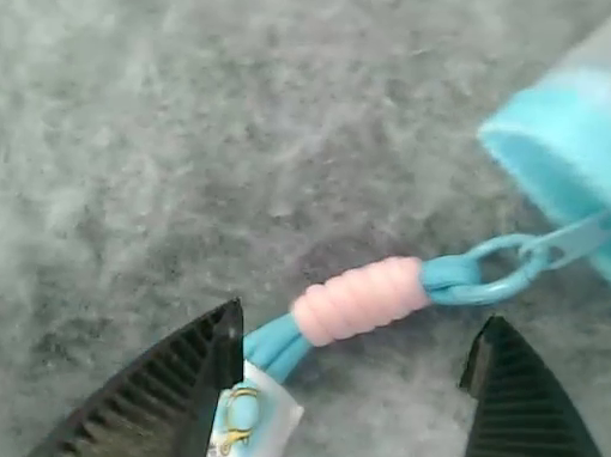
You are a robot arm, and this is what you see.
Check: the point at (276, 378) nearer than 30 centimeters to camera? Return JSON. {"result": true}
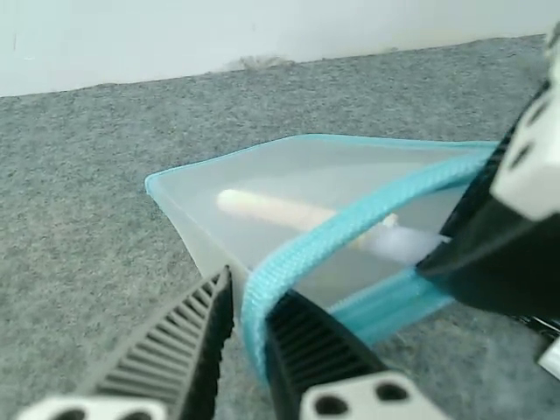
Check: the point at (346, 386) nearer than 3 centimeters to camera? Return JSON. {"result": false}
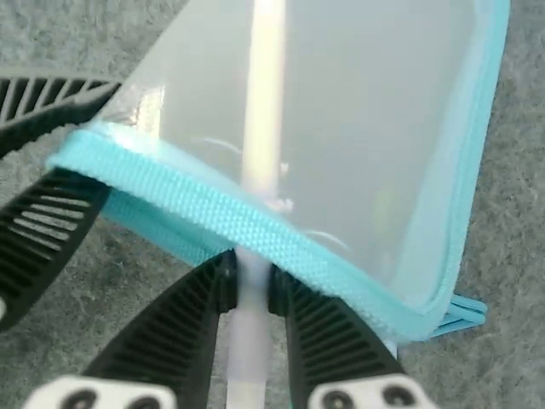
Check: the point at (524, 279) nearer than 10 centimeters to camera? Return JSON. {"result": false}
